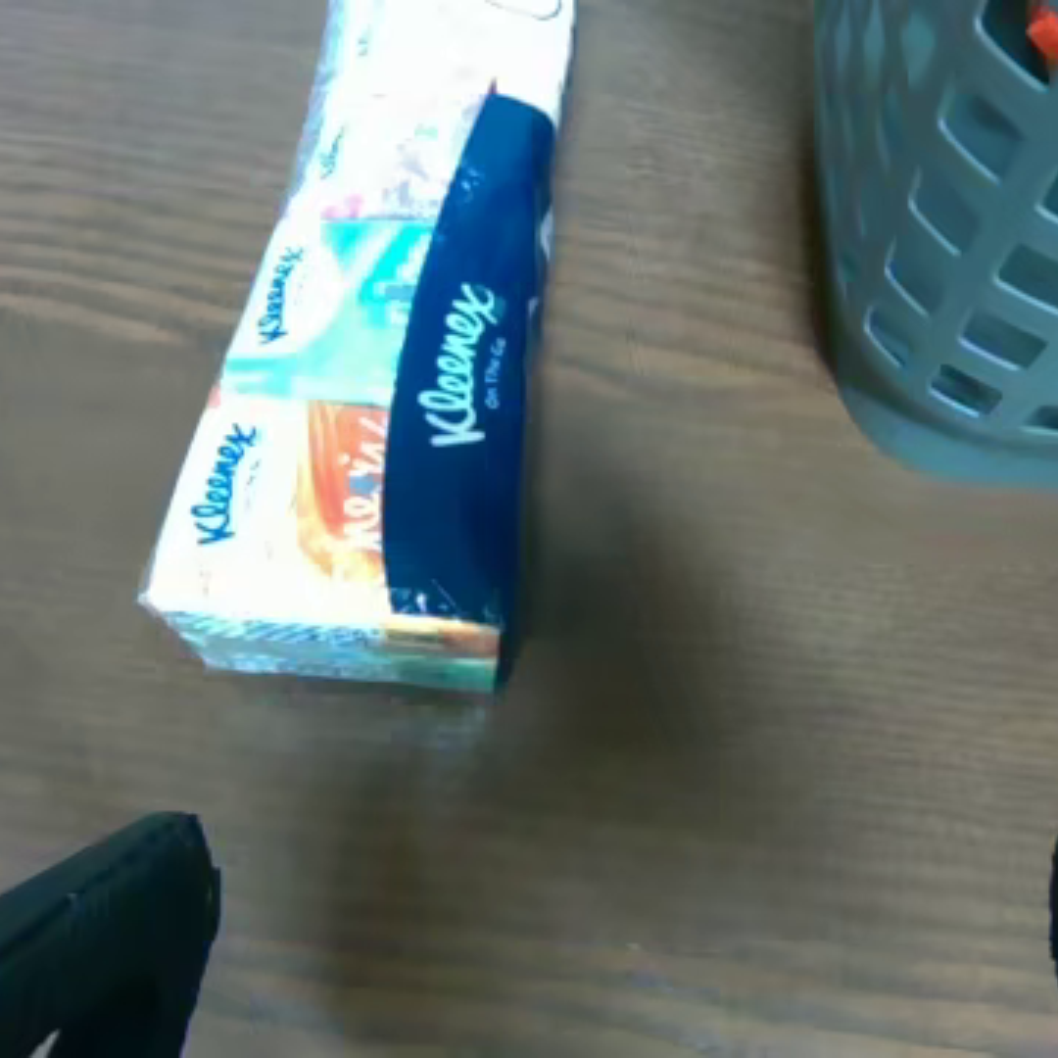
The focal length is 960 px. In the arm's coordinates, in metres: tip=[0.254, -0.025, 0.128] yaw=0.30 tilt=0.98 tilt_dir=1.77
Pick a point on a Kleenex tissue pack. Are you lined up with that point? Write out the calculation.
Kleenex tissue pack: pixel (342, 527)
Spot straight below the gripper: (533, 980)
Error right in the picture ≈ -0.050 m
Error up in the picture ≈ 0.083 m
Picture right, in the arm's axes = (cos(yaw), sin(yaw)) = (cos(0.30), sin(0.30)) = (0.955, 0.296)
Picture up, in the arm's axes = (-sin(yaw), cos(yaw)) = (-0.296, 0.955)
Move = error right * picture right + error up * picture up = -0.050 * (0.955, 0.296) + 0.083 * (-0.296, 0.955) = (-0.072, 0.064) m
Goal = tip + move = (0.254, -0.025) + (-0.072, 0.064) = (0.182, 0.039) m
Distance to move = sqrt((-0.072)^2 + 0.064^2) = 0.096 m
Lined up (within 0.02 m)? 0.096 >= 0.02, so no
